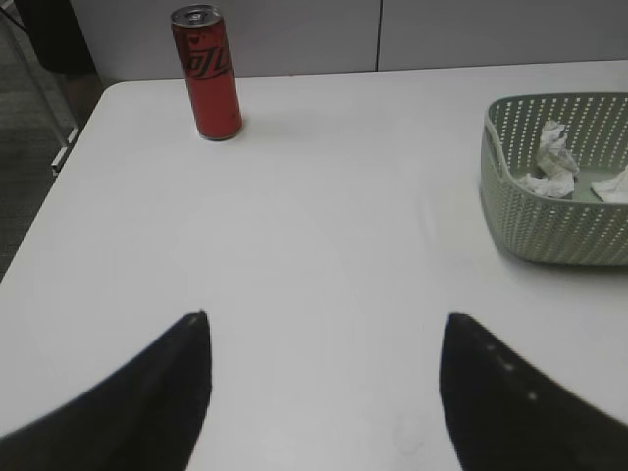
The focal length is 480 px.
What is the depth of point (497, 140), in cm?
41.2
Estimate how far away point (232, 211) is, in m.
0.500
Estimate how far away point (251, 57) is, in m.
0.676
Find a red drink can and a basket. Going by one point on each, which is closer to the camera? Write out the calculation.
Red drink can: at (208, 72), depth ≈ 51.2 cm
Basket: at (549, 232), depth ≈ 38.9 cm
Compare the depths: 38.9 < 51.2
Answer: basket
